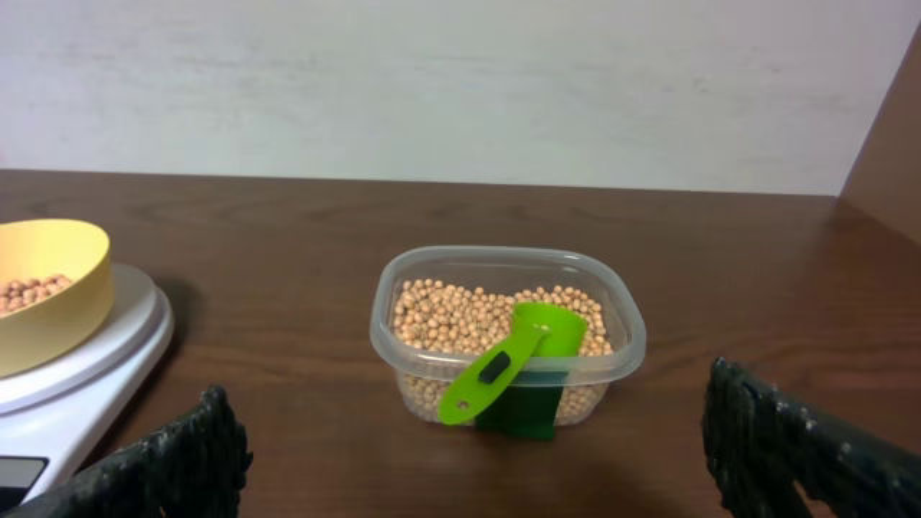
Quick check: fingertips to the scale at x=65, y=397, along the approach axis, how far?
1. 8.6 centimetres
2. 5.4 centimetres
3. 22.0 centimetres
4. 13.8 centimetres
4
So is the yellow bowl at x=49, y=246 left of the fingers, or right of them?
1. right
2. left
2
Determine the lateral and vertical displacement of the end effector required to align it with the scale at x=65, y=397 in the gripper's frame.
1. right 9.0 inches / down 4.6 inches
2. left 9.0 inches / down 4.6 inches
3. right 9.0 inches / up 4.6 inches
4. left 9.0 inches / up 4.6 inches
2
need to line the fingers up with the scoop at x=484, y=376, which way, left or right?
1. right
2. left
1
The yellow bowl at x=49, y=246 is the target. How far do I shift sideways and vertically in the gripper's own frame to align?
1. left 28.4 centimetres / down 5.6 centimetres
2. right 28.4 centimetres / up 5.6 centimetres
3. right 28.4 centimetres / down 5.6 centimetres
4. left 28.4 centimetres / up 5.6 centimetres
1
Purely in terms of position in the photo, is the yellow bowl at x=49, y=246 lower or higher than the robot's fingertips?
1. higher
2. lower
1
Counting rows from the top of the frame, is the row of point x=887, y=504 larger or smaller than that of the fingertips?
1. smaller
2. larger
2
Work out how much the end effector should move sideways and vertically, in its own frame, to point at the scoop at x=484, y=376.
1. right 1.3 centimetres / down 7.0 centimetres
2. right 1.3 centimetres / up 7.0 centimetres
1
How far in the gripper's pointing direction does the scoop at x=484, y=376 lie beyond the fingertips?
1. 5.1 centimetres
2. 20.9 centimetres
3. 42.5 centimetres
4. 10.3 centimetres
4
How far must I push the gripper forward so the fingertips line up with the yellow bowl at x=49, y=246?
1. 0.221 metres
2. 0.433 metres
1
